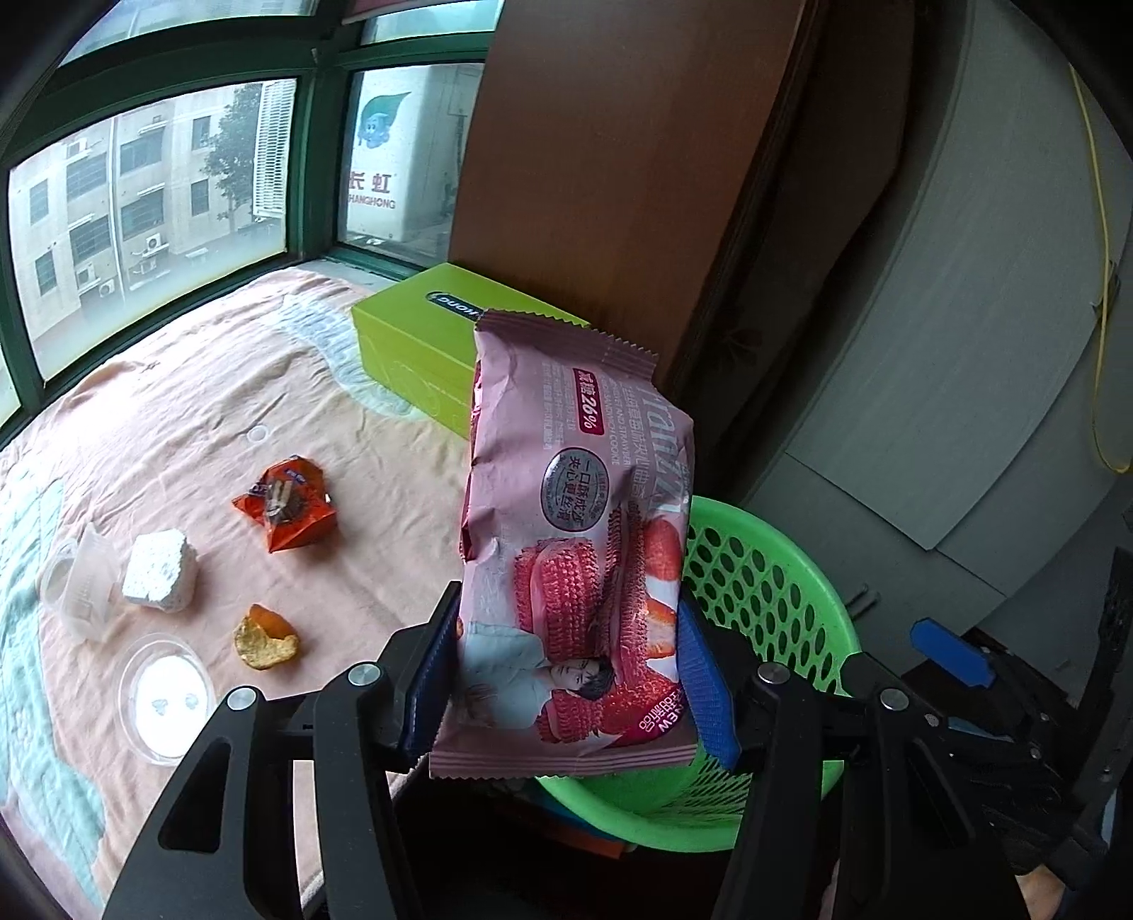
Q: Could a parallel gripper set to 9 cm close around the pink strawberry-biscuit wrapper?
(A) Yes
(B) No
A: A
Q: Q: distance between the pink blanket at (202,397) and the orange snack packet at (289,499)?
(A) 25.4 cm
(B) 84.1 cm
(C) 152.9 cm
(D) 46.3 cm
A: A
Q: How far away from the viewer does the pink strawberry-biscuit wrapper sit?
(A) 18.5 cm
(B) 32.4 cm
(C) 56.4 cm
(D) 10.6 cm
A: D
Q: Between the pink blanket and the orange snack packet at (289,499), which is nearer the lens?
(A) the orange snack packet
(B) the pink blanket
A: A
